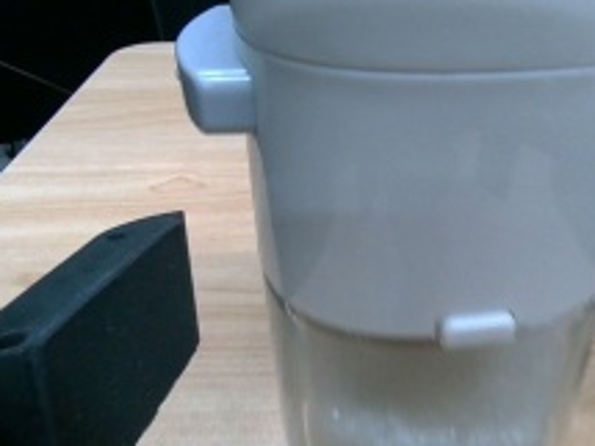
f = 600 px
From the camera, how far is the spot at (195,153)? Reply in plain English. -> About 13.5 inches from the camera.
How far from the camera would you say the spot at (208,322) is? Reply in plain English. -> Approximately 9.4 inches.
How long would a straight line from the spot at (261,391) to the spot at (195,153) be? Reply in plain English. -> It's about 6.7 inches.
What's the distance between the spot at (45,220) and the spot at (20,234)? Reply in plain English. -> Roughly 0.5 inches in a straight line.
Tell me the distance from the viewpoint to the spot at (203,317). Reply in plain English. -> Depth: 9.5 inches.
